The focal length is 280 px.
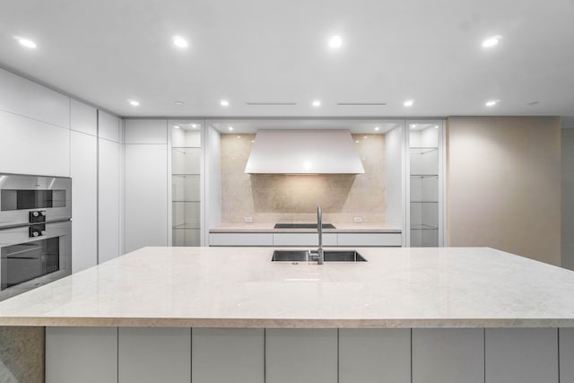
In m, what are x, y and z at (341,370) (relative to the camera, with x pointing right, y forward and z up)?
(0.22, 1.18, -0.74)

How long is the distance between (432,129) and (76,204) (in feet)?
14.8

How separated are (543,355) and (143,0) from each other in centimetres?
252

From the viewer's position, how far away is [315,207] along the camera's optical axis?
4.51 m

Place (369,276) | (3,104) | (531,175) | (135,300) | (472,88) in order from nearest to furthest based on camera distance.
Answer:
(135,300), (369,276), (3,104), (472,88), (531,175)

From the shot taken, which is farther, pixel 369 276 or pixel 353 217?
pixel 353 217

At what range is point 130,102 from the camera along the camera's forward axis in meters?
3.28

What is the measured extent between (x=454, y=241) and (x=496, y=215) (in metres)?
0.66

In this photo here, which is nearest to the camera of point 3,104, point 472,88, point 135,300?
point 135,300

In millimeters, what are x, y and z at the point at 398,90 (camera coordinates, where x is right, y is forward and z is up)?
(1120, 2859, 1017)

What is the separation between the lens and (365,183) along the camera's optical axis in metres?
4.51

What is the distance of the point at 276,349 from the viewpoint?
1.19 metres

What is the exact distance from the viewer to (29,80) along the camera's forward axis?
252cm

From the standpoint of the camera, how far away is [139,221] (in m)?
3.90

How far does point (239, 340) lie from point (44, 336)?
0.83 m

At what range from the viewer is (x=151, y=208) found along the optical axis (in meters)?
3.90

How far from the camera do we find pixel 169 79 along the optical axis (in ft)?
8.55

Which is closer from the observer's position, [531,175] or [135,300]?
[135,300]

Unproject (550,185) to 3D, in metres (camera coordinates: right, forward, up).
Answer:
(3.55, 3.84, 0.08)

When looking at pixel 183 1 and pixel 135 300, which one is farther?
pixel 183 1

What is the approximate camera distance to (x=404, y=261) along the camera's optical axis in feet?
6.05

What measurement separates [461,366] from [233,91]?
9.13 feet

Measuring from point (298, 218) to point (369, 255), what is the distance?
2519 mm
